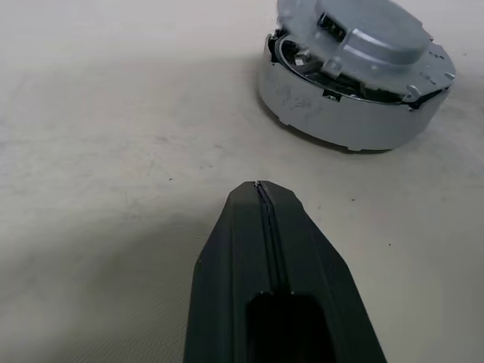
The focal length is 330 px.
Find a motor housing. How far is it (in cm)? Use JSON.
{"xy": [341, 113], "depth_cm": 13.7}
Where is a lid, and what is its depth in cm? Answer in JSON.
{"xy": [361, 29], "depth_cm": 13.2}
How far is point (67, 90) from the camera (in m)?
0.158
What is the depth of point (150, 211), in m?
0.113
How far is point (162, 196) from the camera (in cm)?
11.8
